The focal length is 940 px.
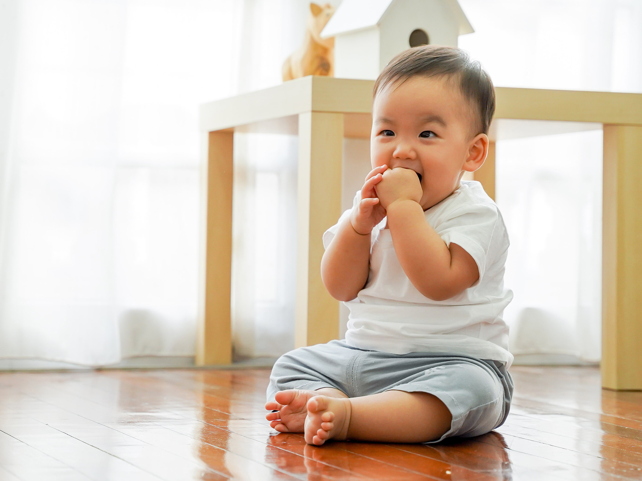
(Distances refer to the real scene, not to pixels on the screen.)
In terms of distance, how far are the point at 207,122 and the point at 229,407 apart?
2.09 feet

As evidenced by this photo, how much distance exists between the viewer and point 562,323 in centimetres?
197

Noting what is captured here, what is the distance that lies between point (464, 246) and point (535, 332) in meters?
0.98

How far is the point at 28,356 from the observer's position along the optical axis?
1.62 metres

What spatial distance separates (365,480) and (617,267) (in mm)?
877

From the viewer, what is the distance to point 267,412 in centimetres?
121

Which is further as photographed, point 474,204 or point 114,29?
point 114,29

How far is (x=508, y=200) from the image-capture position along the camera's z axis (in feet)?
6.46

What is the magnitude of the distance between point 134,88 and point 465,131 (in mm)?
828

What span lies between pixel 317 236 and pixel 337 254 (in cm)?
25

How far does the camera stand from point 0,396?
4.29 feet

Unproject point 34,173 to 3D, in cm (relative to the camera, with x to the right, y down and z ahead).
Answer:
(-51, -12, 165)

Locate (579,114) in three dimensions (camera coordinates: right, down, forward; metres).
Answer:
(0.42, -0.21, 1.53)

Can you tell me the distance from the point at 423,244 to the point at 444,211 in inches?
4.1

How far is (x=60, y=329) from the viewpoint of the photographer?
1642mm

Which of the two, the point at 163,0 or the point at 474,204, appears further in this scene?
the point at 163,0

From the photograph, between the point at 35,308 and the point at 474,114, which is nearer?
the point at 474,114

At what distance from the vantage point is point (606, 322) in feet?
5.17

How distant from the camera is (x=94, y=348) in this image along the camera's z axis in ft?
5.39

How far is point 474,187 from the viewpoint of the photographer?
117 cm

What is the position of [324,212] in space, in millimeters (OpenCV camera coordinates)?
(5, -41, 1356)
